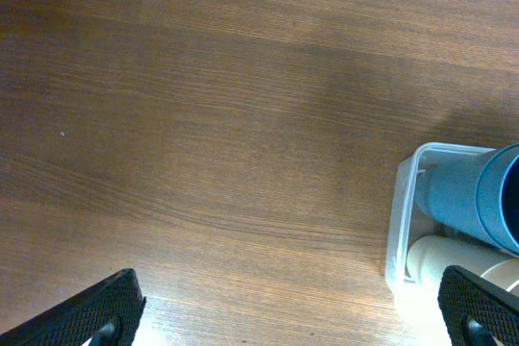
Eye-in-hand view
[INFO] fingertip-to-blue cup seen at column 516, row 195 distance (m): 0.296
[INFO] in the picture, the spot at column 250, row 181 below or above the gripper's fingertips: above
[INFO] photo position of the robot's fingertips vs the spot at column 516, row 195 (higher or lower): lower
